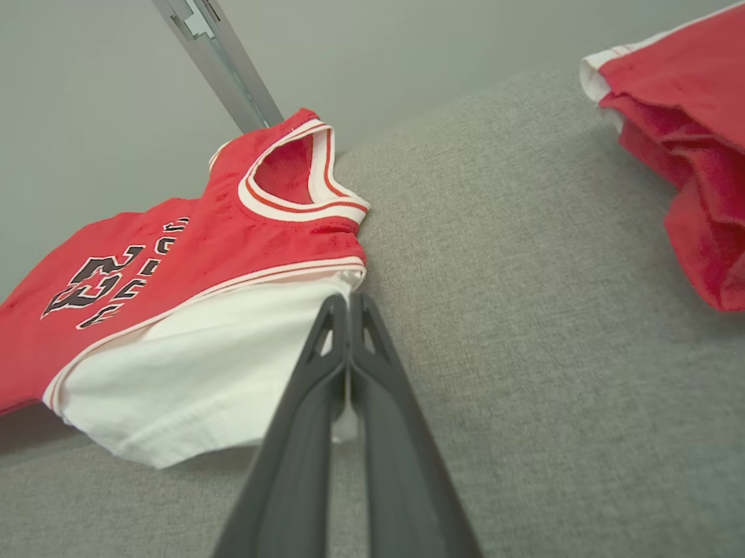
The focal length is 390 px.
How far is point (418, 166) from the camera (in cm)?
26.7
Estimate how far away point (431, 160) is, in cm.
26.5
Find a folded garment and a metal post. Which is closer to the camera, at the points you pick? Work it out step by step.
Folded garment: at (743, 166), depth ≈ 11.1 cm
Metal post: at (217, 55), depth ≈ 53.2 cm
Comparison: 11.1 < 53.2
Closer to the camera: folded garment
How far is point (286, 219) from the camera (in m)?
0.222
